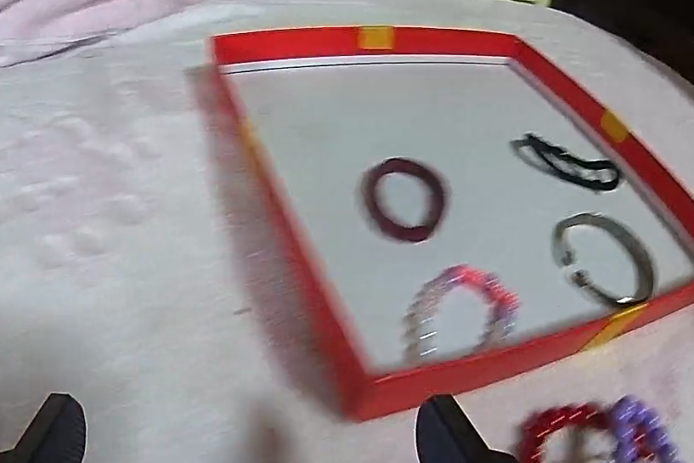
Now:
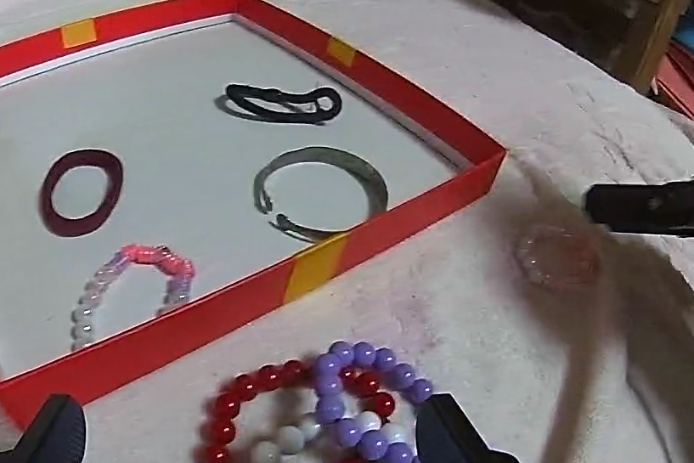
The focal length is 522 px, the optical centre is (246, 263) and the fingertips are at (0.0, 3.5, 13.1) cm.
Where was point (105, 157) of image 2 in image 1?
[423, 172]
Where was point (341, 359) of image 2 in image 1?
[626, 413]
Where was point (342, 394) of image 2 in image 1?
[629, 443]
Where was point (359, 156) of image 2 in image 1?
[634, 235]
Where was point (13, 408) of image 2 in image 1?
[371, 399]
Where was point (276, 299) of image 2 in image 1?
[576, 348]
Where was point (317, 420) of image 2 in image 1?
[610, 462]
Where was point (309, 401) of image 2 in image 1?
[592, 443]
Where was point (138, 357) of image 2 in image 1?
[476, 373]
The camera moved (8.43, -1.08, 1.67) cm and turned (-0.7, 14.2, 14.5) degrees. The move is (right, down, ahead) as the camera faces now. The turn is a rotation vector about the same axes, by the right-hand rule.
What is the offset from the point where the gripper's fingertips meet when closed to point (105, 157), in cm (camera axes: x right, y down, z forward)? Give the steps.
Match in image 1: (423, 172)
Lens distortion: too large to triangulate
Estimated depth ≈ 25.4 cm
Right of the camera ≈ -7.1 cm
Down from the camera ≈ -5.4 cm
Offset = (right, down, depth) - fingertips = (-7.1, -5.4, 25.4) - (0.0, 3.5, 13.1) = (-7.1, -8.9, 12.3) cm
Between the fingers? no
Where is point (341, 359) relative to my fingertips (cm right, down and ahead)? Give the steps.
Match in image 1: (626, 413)
Lens distortion: too large to triangulate
Estimated depth ≈ 17.4 cm
Right of the camera = (x - centre x) * depth / focal length = (341 - 246) * 17.4 / 522 = 3.2 cm
Down from the camera = (y - centre y) * depth / focal length = (359 - 263) * 17.4 / 522 = 3.2 cm
Offset = (right, down, depth) - fingertips = (3.2, 3.2, 17.4) - (0.0, 3.5, 13.1) = (3.2, -0.3, 4.3) cm
Between the fingers? no
